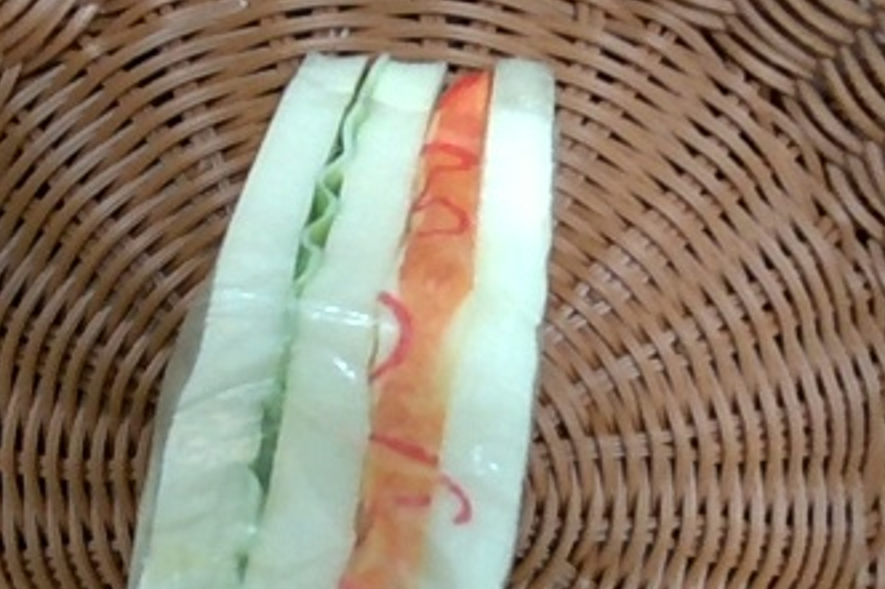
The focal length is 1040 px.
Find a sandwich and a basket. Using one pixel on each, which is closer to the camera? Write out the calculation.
Sandwich: at (353, 494), depth ≈ 13.7 cm
Basket: at (854, 363), depth ≈ 21.5 cm
Depths: 13.7 < 21.5
Closer: sandwich
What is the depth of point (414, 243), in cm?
15.9
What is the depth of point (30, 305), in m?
0.21
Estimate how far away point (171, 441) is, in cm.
14.3
